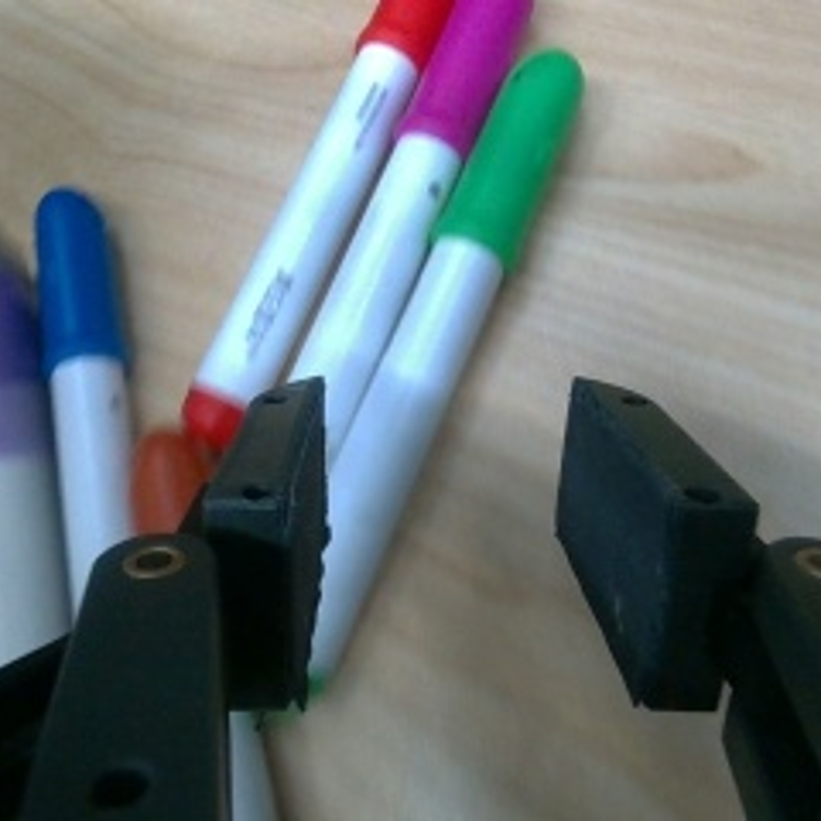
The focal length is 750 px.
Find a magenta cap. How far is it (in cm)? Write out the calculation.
Pixel: (470, 59)
Edge pixels: (436, 55), (501, 85)
Size in the image = √((501 − 436)² + (85 − 55)²) = 72 px
Actual size ≈ 1.5 cm
Distance from the camera = focal length × actual size ÷ size in the image = 750 × 1.5 ÷ 72 = 15.6 cm
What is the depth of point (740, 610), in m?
0.071
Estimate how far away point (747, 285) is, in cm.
13.8
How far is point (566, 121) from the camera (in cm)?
14.6
